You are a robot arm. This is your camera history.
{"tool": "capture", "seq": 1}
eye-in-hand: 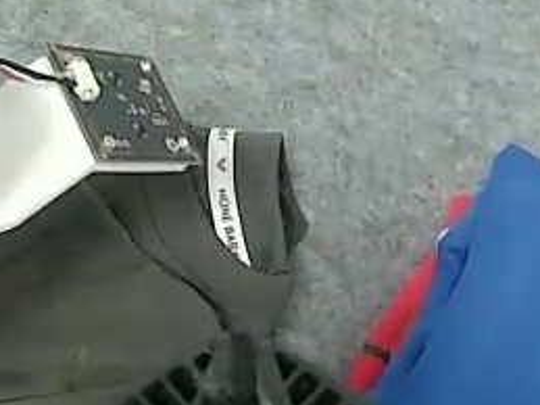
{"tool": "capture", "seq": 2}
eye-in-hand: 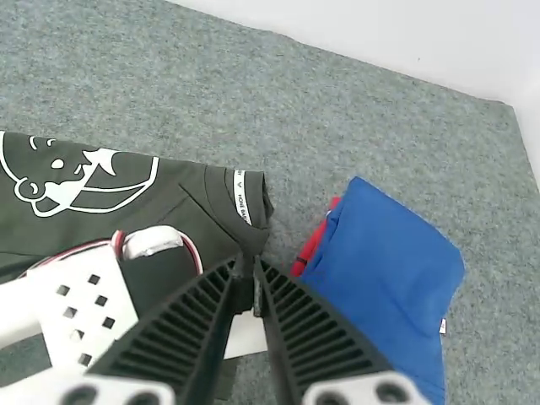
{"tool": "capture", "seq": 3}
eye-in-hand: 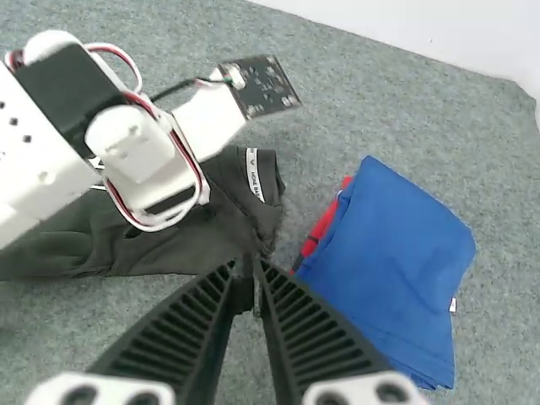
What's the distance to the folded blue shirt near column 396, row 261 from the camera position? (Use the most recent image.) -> 342 millimetres, roughly.
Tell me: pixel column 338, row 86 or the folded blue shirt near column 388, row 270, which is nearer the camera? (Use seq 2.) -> Should be the folded blue shirt near column 388, row 270.
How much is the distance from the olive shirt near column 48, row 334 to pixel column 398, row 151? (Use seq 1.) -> 173 millimetres
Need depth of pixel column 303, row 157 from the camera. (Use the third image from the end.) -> About 405 millimetres.
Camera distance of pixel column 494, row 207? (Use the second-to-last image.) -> Around 492 millimetres.
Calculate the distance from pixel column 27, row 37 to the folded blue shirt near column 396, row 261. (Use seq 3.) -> Around 417 millimetres, point to point.
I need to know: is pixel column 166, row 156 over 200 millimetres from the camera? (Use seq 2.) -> yes
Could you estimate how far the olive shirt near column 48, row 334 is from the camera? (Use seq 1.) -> 343 millimetres, roughly.
